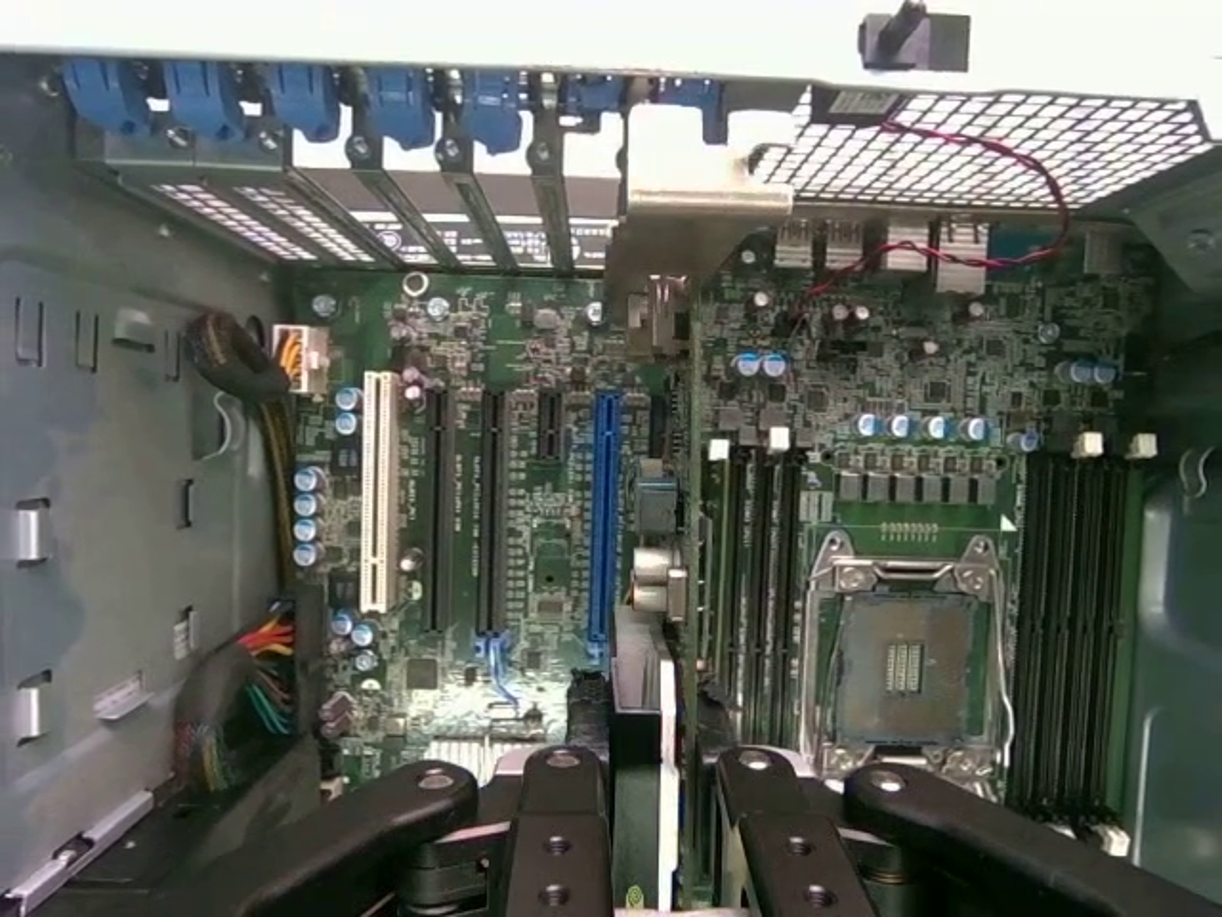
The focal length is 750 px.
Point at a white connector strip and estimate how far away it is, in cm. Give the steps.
Position in the image: (379, 449)
Edges: (378, 612), (382, 373)
Apparent size = sqrt((382 - 378)**2 + (612 - 373)**2) = 239 px
Physical size ~ 8.4 cm
Distance = focal length * physical size / apparent size = 750 * 8.4 / 239 = 26.4 cm
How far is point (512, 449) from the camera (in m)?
0.278
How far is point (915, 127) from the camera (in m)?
0.168
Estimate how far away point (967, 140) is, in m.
0.169
